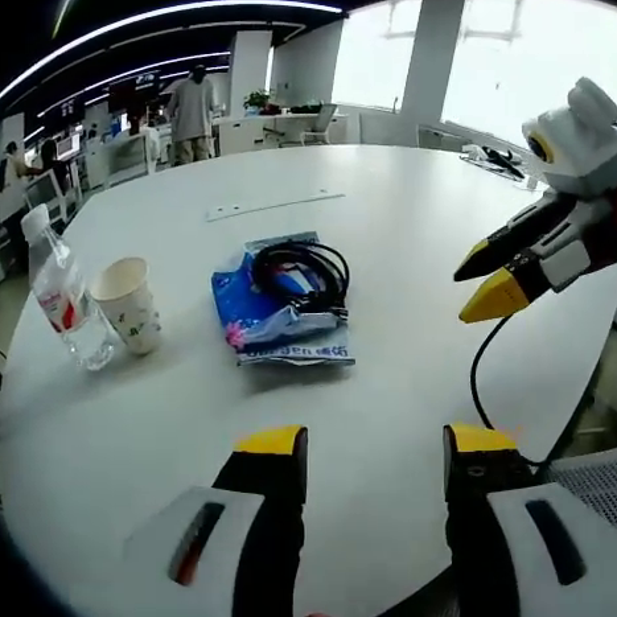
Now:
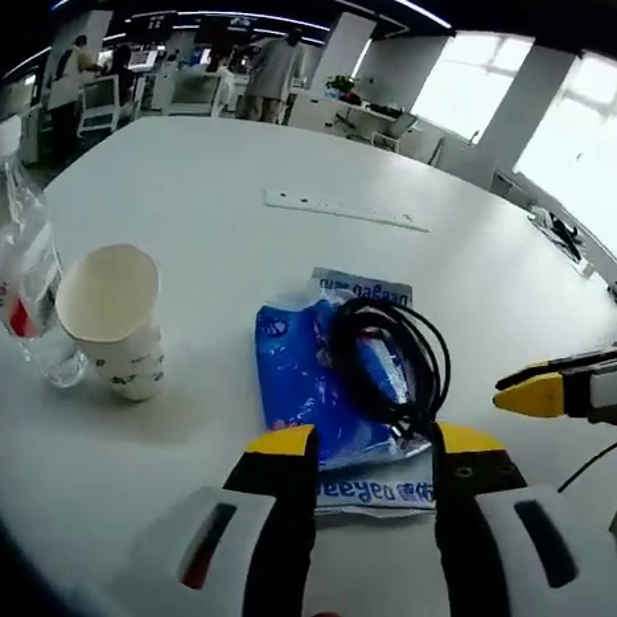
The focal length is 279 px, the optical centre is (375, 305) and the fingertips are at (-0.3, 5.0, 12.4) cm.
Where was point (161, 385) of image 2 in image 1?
[161, 338]
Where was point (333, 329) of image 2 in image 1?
[255, 267]
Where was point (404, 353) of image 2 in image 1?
[318, 274]
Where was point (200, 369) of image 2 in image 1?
[182, 321]
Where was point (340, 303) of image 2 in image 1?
[257, 252]
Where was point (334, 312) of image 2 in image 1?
[254, 258]
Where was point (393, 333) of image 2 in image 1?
[308, 264]
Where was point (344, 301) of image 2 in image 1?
[259, 250]
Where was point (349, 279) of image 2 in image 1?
[270, 241]
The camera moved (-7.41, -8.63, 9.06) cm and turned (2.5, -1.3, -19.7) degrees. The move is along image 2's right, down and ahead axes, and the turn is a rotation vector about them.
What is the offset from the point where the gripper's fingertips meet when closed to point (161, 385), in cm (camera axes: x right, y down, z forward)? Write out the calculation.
Same point in image 1: (161, 338)
Lens distortion: too large to triangulate
Estimated depth ≈ 13.8 cm
Right of the camera ≈ -14.0 cm
Down from the camera ≈ 5.2 cm
From the fingertips = (right, down, depth) - fingertips = (-14.0, 5.2, 13.8) - (-0.3, 5.0, 12.4) = (-13.7, 0.2, 1.4) cm
Between the fingers? no
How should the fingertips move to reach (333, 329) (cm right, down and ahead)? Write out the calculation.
Same point in image 1: (255, 267)
Lens distortion: too large to triangulate
Estimated depth ≈ 19.0 cm
Right of the camera = (x - centre x) * depth / focal length = (333 - 375) * 19.0 / 279 = -2.9 cm
Down from the camera = (y - centre y) * depth / focal length = (329 - 305) * 19.0 / 279 = 1.6 cm
From the fingertips = (right, down, depth) - fingertips = (-2.9, 1.6, 19.0) - (-0.3, 5.0, 12.4) = (-2.6, -3.4, 6.6) cm
Between the fingers? no
